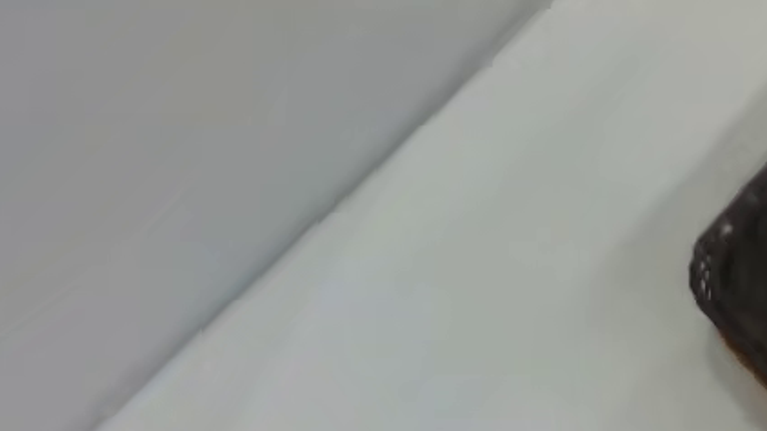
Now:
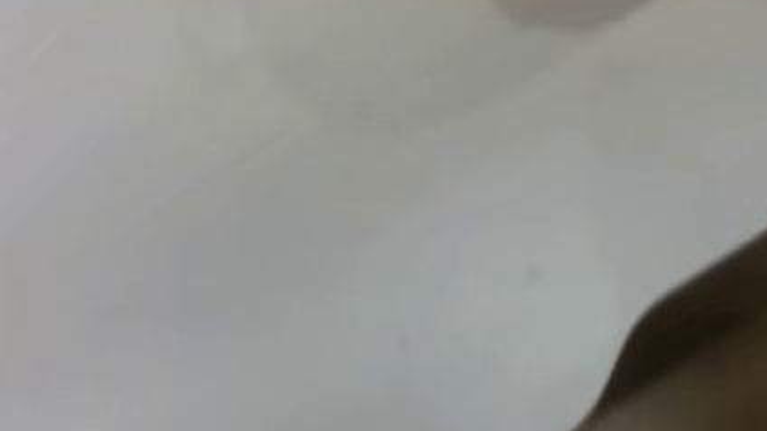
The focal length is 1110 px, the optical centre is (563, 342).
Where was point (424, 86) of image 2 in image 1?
out of view
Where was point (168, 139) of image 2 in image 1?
out of view
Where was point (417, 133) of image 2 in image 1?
out of view
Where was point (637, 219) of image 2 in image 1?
out of view
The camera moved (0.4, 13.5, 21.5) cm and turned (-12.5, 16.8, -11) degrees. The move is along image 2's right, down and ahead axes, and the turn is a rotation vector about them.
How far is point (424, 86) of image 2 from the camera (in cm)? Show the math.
In image 1: out of view, so can't triangulate
Estimated depth ≈ 44.4 cm
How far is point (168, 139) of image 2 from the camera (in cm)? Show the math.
In image 1: out of view, so can't triangulate
Estimated depth ≈ 43.7 cm
